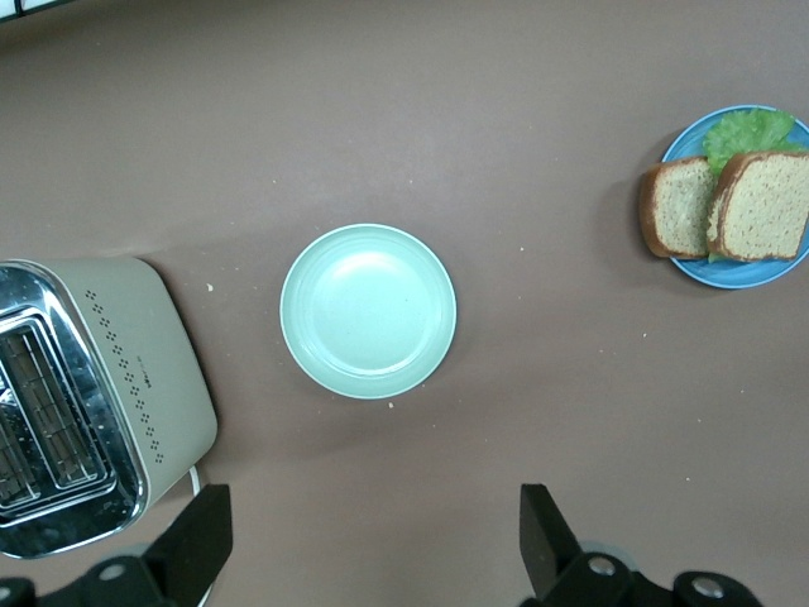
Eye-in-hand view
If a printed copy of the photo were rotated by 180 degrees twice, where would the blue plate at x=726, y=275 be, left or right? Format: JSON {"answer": "right"}
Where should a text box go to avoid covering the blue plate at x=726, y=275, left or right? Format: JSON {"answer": "left"}
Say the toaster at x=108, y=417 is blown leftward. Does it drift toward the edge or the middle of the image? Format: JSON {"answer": "the edge"}
